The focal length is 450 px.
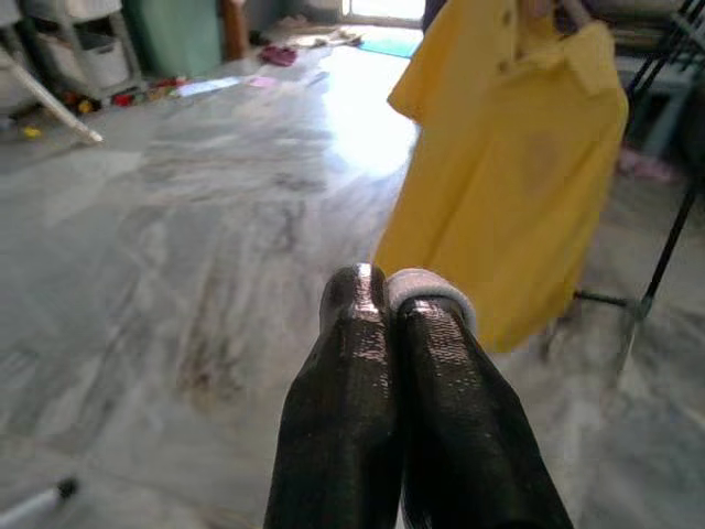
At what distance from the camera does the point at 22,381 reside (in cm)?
91.7

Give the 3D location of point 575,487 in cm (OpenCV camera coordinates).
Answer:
(39.9, 41.3, 81.9)

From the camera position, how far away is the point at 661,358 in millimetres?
1031

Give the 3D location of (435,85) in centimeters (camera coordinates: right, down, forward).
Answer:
(9.9, -22.6, 57.1)

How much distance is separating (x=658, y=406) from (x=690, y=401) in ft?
0.24

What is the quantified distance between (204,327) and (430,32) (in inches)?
30.82

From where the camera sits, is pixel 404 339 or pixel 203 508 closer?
pixel 404 339

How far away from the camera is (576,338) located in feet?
3.49

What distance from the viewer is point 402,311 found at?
0.08 meters

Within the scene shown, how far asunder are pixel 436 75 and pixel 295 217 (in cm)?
83.5

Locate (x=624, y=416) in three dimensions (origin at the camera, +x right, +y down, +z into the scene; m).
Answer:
(0.549, 0.317, 0.922)

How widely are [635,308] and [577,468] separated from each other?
465mm

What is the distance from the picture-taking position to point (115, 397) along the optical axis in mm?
900

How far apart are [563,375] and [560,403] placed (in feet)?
0.26

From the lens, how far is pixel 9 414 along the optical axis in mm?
870

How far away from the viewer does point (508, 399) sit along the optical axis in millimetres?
62

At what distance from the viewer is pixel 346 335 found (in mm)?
67

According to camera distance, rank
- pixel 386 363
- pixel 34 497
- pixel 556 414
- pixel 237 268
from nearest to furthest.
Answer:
pixel 386 363 < pixel 34 497 < pixel 556 414 < pixel 237 268

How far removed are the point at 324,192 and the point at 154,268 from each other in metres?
0.56

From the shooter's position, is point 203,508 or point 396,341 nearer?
point 396,341

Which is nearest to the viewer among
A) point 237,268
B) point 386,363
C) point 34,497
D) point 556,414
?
point 386,363

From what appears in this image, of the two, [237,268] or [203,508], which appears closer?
[203,508]

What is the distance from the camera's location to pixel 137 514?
0.76 metres
